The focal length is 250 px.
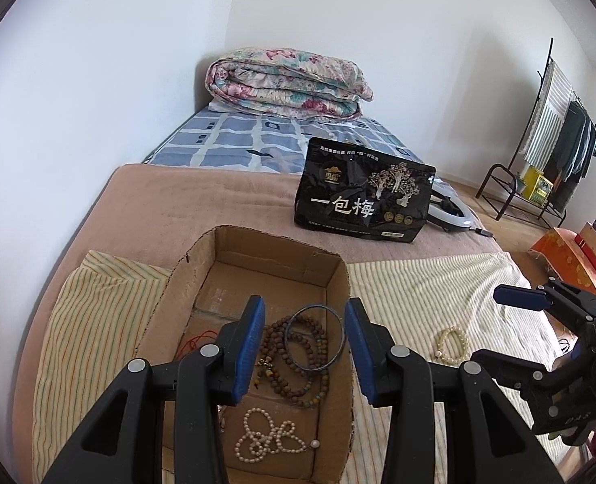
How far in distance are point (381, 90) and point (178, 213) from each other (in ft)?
5.06

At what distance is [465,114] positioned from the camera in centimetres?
144.0

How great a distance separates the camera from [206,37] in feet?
2.48

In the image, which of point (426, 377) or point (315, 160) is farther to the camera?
point (315, 160)

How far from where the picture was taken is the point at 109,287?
0.810ft

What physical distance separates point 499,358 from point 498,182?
82.04 inches

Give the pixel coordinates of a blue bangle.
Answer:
(335, 317)

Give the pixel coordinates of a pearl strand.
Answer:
[262,434]

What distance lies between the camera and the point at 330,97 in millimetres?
971

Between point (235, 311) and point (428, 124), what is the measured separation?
187.2cm

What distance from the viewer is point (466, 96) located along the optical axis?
133.6cm

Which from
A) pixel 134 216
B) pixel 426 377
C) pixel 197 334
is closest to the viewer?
pixel 426 377

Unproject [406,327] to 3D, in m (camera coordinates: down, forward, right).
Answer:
(0.116, 0.299, 0.146)

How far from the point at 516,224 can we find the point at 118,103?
8.442ft

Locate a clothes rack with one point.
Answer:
(554, 118)

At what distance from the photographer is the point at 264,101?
3.109ft

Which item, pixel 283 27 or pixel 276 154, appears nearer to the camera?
pixel 276 154

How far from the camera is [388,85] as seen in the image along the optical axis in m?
1.33

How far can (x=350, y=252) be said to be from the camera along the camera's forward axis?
396mm

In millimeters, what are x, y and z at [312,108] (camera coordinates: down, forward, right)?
(-590, 996, 61)

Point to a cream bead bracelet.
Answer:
(452, 345)

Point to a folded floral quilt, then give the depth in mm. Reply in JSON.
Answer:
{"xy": [286, 82], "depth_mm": 907}

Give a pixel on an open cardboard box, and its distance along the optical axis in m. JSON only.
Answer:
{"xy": [339, 276], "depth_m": 0.287}
